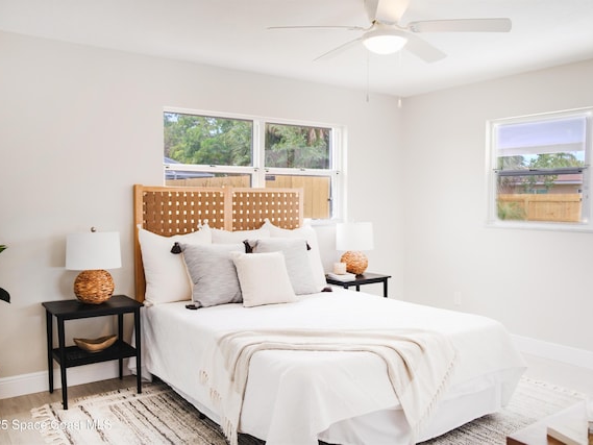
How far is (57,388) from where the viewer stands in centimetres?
382

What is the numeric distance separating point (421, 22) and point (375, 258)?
3.25m

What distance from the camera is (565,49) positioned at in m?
3.92

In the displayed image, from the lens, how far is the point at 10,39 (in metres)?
3.61

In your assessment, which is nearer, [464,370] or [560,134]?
[464,370]

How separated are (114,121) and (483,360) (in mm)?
3073

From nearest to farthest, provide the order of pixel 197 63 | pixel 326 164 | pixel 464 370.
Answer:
pixel 464 370 → pixel 197 63 → pixel 326 164

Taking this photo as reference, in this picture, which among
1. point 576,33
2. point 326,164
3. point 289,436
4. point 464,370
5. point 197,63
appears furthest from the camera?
point 326,164

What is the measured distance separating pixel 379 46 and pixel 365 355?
1.71m

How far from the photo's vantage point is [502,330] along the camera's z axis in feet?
10.5

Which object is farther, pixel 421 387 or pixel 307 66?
pixel 307 66

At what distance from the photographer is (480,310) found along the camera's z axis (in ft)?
16.7

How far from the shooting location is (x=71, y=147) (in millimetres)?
3848

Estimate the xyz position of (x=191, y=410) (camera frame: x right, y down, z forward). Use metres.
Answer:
(-0.67, 1.20, 3.40)

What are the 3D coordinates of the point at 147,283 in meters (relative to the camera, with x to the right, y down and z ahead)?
(-1.11, 0.46, 3.95)

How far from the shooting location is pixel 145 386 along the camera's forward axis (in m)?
3.84

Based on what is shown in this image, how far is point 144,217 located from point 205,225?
49cm

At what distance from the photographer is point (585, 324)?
4286 mm

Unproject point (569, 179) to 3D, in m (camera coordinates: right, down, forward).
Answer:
(2.31, -0.36, 4.44)

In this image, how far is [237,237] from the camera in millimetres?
4350

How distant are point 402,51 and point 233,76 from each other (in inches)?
58.2

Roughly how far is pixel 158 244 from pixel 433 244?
293 centimetres

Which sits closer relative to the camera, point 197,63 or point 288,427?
point 288,427
